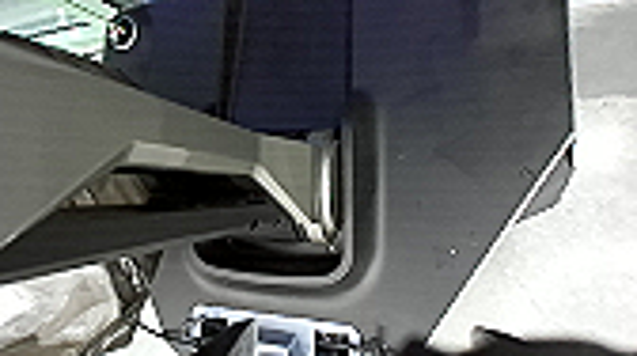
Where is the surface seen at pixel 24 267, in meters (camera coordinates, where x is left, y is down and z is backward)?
(0.103, 0.031, -0.120)

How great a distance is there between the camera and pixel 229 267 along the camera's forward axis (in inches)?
17.93

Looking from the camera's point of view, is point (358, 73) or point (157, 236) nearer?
point (157, 236)

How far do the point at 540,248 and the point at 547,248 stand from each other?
0.46 inches

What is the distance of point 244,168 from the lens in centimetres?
24.4

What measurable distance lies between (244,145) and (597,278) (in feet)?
2.171

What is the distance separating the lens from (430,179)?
39.5cm

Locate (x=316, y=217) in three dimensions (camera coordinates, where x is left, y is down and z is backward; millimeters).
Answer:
(1, 39, -330)

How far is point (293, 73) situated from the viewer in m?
0.467

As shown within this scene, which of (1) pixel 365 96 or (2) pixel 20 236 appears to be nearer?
(2) pixel 20 236

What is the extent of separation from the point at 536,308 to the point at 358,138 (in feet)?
1.576

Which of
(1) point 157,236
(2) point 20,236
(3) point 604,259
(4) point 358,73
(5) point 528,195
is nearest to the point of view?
(2) point 20,236

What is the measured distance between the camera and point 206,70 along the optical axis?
51.0 cm

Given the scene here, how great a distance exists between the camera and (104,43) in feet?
1.781

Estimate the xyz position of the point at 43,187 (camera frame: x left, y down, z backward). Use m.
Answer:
(0.090, 0.003, -0.113)

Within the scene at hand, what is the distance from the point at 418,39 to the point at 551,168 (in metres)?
0.203

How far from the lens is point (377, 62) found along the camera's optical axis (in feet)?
1.375

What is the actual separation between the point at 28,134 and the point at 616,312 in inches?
30.90

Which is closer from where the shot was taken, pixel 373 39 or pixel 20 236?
pixel 20 236

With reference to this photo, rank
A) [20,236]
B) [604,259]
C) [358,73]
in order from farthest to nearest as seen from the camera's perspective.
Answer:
[604,259] > [358,73] > [20,236]

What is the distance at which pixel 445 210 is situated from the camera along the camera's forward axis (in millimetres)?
388

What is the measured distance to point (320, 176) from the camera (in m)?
0.327

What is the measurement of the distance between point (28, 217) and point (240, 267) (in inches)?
14.15
